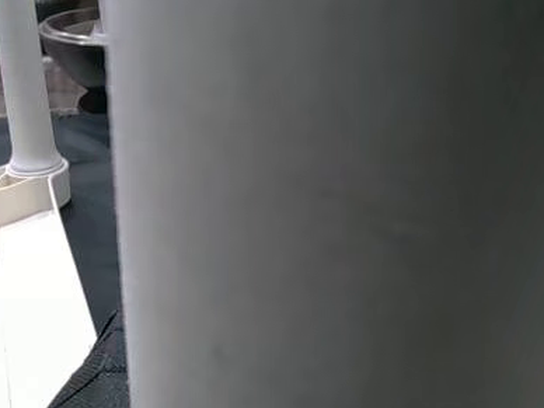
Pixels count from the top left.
* **camera distance difference the spot at (x=112, y=363) vs the spot at (x=297, y=225):** 3cm
* **the leg @ (x=369, y=247) range from camera:** 4cm
* **range to the spot at (x=53, y=159):** 48cm
